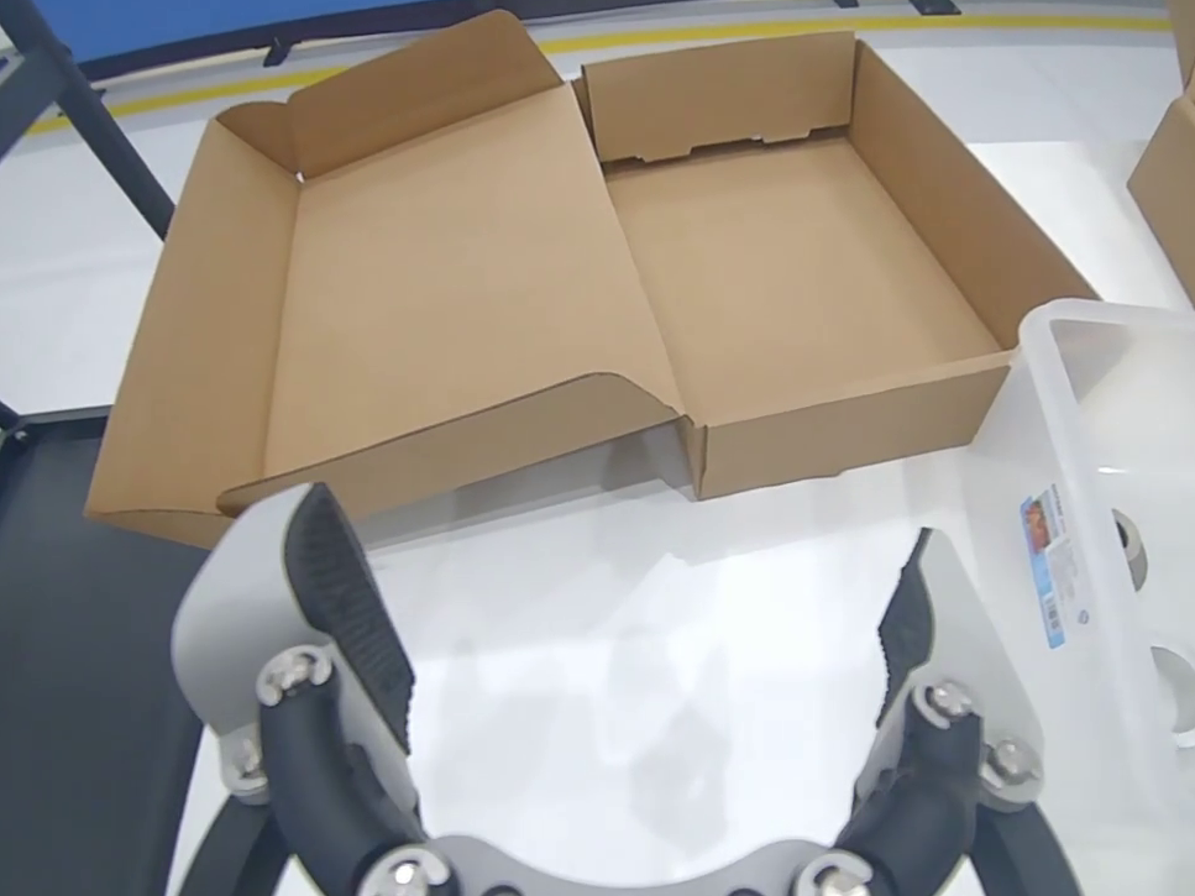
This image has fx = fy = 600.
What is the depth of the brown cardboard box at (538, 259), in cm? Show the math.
Real size ≈ 44.0 cm
Endpoints: (148, 297), (1023, 214)
Size in the image = √((1023 − 148)² + (297 − 214)²) = 879 px
Distance = focal length × real size / size in the image = 600 × 44.0 / 879 = 30.0 cm
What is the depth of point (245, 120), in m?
0.349
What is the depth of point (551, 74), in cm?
37.7
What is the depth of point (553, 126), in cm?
36.1
